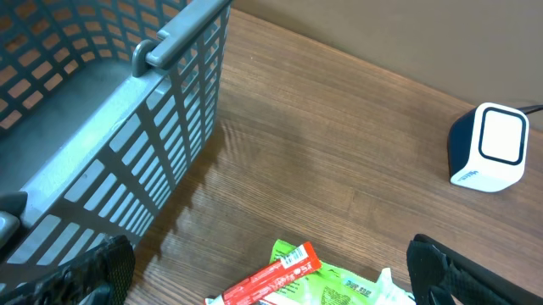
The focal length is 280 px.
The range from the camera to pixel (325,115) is 49.3 cm.
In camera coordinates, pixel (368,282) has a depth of 34.6 cm.
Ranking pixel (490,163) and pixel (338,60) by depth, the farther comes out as pixel (338,60).
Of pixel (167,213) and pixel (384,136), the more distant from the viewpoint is pixel (384,136).
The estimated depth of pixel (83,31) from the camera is 37.9 cm.
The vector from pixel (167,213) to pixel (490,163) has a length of 48.7 cm.
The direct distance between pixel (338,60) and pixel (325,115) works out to 14.2 cm.
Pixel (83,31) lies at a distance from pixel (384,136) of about 49.6 cm.
